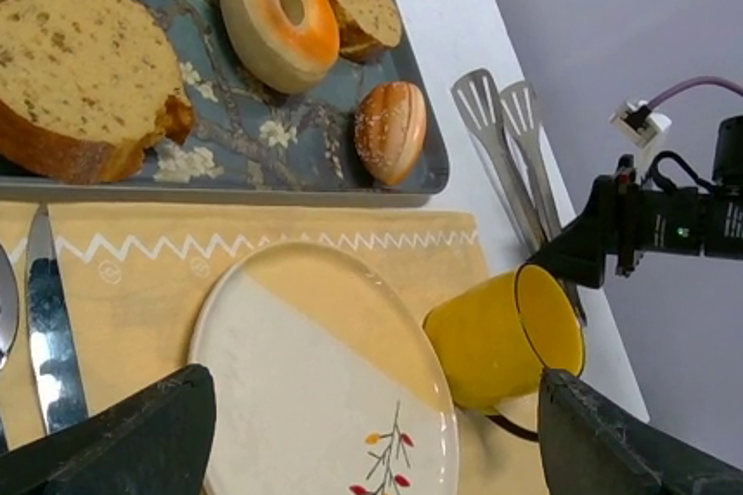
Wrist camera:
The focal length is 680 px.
- Left of the end effector or right of it, where's the plate at (x=331, y=471)?
[a] right [b] left
- [b] left
- Please report the distance between the fingertips and the bread at (x=58, y=70).
[a] 0.231 meters [b] 0.398 meters [c] 0.687 meters
- [a] 0.231 meters
- Would moving the gripper 0.04 meters in its pointing direction leave it still before the plate at (x=331, y=471)?
[a] No [b] Yes
- [b] Yes
